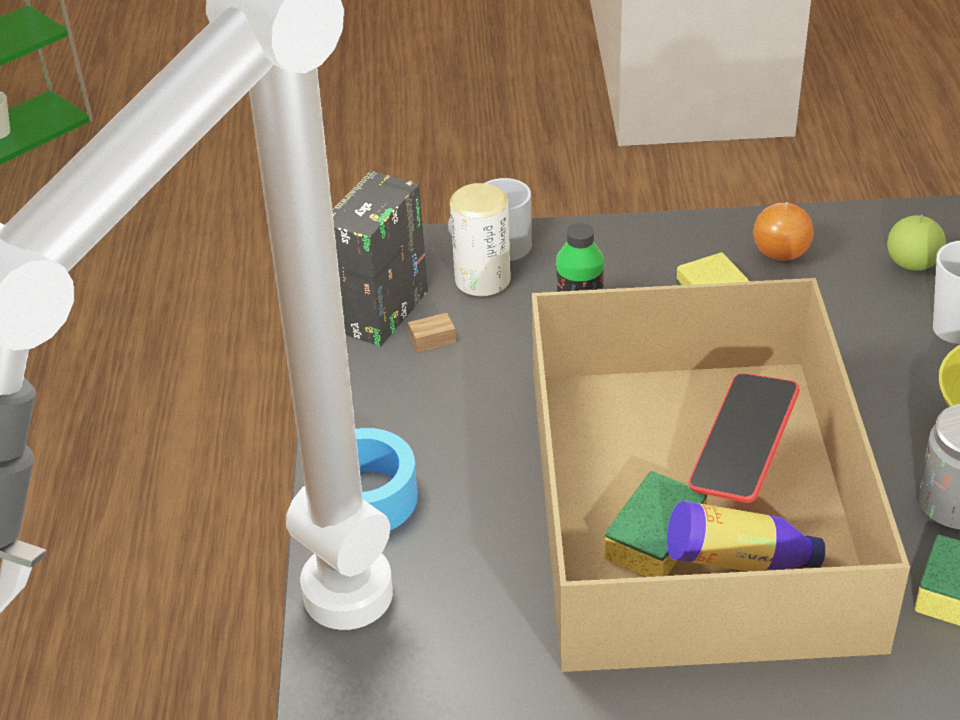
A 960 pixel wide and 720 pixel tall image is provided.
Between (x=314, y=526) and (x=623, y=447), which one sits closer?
(x=314, y=526)

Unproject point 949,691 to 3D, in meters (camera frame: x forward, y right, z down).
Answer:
(1.345, 0.417, 0.294)

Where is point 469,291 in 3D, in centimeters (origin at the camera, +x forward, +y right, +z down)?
(178.1, -1.2, -8.1)

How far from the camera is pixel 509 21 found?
3566 millimetres

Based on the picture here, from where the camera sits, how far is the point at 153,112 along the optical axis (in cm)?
100.7

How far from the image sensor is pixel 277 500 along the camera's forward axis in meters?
2.43

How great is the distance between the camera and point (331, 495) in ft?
4.35

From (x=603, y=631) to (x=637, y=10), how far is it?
1858mm

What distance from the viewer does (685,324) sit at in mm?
1628

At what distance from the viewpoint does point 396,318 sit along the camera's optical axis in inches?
68.55

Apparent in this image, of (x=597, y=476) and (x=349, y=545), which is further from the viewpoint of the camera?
(x=597, y=476)

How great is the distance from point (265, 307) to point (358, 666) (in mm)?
1489

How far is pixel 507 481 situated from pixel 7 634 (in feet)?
3.42

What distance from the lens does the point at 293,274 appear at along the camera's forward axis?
3.836 feet

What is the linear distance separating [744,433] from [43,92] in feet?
7.80

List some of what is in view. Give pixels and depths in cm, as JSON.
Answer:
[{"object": "phone", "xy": [744, 437], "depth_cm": 149.3}, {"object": "can", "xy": [480, 239], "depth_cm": 172.6}]

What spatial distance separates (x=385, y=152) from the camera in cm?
317.2

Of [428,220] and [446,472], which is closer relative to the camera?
[446,472]
